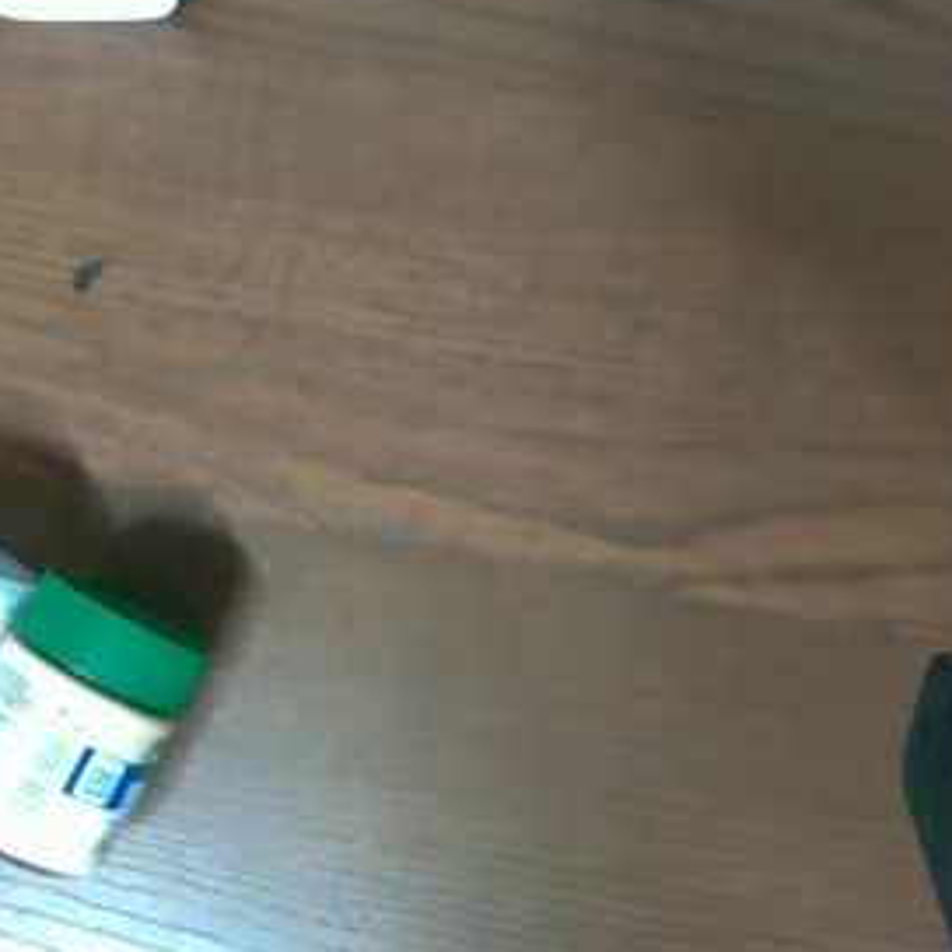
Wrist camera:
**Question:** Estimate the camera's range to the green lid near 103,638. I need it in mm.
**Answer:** around 376 mm

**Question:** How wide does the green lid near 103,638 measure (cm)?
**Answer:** around 2.7 cm

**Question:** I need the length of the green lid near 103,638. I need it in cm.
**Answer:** around 6.5 cm

